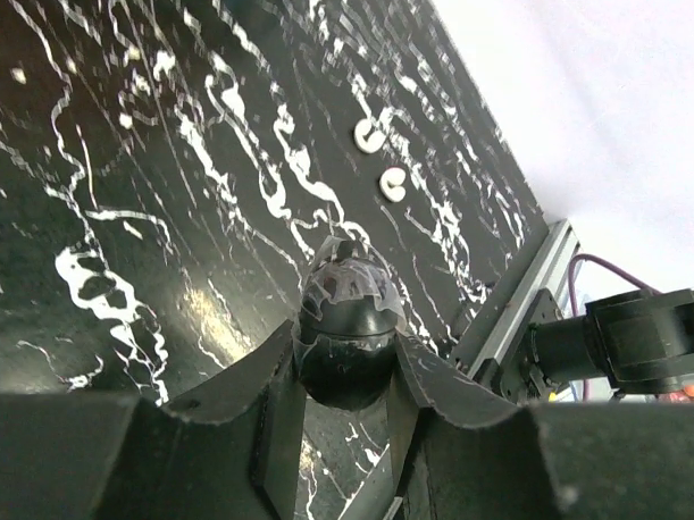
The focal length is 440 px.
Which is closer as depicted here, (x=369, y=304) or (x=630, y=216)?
(x=369, y=304)

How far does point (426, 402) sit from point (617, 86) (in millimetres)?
665

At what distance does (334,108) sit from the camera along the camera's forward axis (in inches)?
14.87

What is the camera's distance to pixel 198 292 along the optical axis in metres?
0.24

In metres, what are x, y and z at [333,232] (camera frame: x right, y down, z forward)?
(-0.010, -0.020, 0.329)

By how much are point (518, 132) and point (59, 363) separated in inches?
25.74

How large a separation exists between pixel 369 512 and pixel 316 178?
0.758 ft

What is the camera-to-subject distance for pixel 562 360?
429 millimetres

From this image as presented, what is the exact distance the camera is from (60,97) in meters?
0.23

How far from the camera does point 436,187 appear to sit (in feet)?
1.48

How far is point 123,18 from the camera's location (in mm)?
265

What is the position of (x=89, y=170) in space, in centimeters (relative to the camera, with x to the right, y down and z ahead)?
(-13.0, -4.5, 22.2)

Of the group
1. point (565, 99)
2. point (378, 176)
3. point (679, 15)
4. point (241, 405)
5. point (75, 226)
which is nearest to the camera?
point (241, 405)

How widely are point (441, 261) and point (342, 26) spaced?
0.805ft

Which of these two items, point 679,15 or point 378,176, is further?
point 679,15

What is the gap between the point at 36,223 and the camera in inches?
7.85

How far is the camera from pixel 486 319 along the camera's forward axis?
44.3 centimetres

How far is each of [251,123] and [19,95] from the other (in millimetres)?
133

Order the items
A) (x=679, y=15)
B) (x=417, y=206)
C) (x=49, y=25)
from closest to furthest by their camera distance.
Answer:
(x=49, y=25) → (x=417, y=206) → (x=679, y=15)

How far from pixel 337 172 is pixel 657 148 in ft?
1.62

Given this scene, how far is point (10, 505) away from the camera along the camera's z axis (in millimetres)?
29

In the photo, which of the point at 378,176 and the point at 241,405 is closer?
the point at 241,405

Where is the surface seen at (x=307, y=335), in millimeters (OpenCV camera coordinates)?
(-10, 19, 114)
